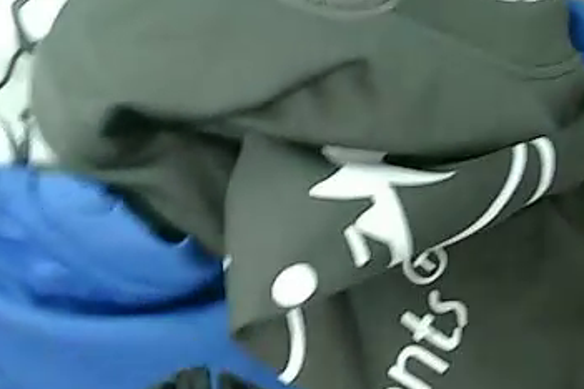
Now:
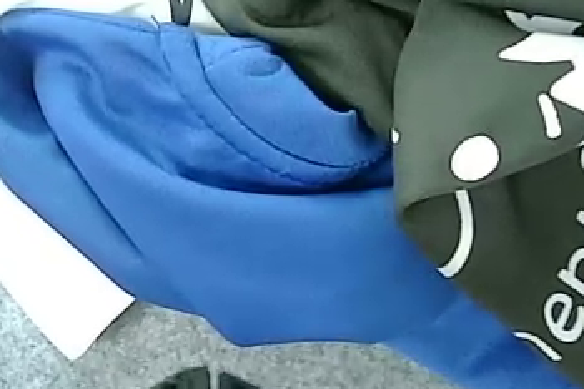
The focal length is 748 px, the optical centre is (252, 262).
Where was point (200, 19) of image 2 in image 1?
[40, 156]
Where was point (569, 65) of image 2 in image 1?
[369, 201]
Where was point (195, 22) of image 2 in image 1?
[35, 160]
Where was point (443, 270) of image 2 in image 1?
[281, 377]
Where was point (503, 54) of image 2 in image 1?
[313, 191]
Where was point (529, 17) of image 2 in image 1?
[342, 149]
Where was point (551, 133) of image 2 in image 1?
[358, 262]
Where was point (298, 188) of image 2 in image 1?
[143, 307]
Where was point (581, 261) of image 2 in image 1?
[408, 359]
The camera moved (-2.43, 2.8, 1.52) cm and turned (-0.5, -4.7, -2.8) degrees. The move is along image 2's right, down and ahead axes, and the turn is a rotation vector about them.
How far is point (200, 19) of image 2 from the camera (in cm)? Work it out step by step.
Match in image 1: (40, 156)
Lens distortion: small
With the camera's turn undone = (40, 156) rotated by (0.5, 4.7, 2.8) degrees = (110, 143)
Parallax in y = 143 - 19 = 124 px
Pixels from centre = 143 - 262 = -119 px
Depth = (focal length * move down - pixels from centre * move ahead) / parallax = (748 * 2.8 - (-119) * 1.52) / 124 = (2094.4 - (-180.88)) / 124 = 2275.28 / 124 = 18.3 cm
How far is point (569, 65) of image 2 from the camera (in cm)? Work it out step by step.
Match in image 1: (369, 201)
Lens distortion: small
With the camera's turn undone = (369, 201) rotated by (0.5, 4.7, 2.8) degrees = (436, 201)
Parallax in y = 201 - 65 = 136 px
Pixels from centre = 201 - 262 = -61 px
Depth = (focal length * move down - pixels from centre * move ahead) / parallax = (748 * 2.8 - (-61) * 1.52) / 136 = (2094.4 - (-92.72)) / 136 = 2187.12 / 136 = 16.1 cm
